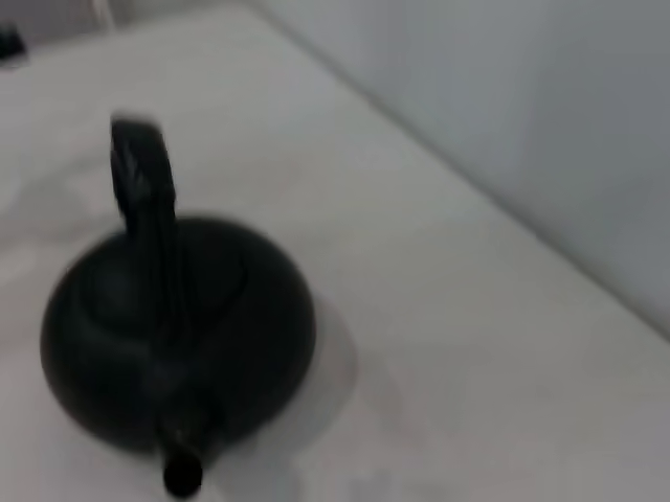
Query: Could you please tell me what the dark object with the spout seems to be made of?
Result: It is hard to be certain in this blurry view, but it looks like dark ceramic or metal.
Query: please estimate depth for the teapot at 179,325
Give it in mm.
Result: 274
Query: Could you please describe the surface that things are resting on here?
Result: A pale, smooth flat surface
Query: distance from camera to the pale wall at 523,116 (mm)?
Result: 401
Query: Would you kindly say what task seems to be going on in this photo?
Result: The camera seems to be viewing a black teapot, perhaps to pick it up, though no grasp is visible yet.
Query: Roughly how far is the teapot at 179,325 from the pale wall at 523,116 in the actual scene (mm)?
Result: 253
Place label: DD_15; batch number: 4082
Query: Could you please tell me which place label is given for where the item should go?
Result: The place label given is DD_15.
